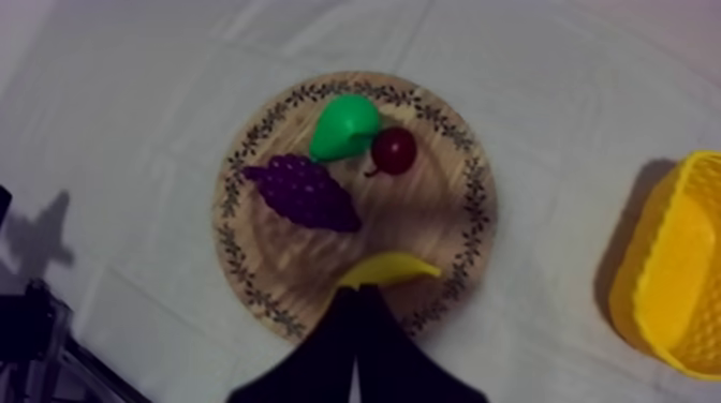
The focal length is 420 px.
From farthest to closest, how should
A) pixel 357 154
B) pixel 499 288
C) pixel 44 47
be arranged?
pixel 44 47, pixel 357 154, pixel 499 288

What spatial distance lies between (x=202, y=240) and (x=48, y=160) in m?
0.339

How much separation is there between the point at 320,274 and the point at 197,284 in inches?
5.83

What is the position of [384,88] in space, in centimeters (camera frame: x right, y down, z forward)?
(1.4, -13.1, 46.2)

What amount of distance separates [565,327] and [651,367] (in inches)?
5.21

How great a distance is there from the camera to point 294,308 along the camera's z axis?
429 millimetres

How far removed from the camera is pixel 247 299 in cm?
43.3

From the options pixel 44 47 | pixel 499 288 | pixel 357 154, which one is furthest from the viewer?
pixel 44 47

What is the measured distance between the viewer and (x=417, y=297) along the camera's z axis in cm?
41.6

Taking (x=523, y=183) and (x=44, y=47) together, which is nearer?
(x=523, y=183)

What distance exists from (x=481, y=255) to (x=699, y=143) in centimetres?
34.9

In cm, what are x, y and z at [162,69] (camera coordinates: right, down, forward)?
(-29.6, -19.0, 51.3)

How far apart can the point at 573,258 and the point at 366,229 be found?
0.230m

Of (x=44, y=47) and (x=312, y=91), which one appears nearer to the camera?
(x=312, y=91)

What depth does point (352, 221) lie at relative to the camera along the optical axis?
0.419m

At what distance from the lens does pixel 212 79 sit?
1.635ft

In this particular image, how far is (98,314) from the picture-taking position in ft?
1.483

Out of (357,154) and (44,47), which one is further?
(44,47)

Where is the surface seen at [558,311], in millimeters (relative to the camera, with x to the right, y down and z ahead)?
(199, 116, 406)

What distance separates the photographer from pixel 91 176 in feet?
1.626

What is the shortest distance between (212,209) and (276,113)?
0.440 ft

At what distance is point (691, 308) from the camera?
388 millimetres

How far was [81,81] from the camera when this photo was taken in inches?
20.98
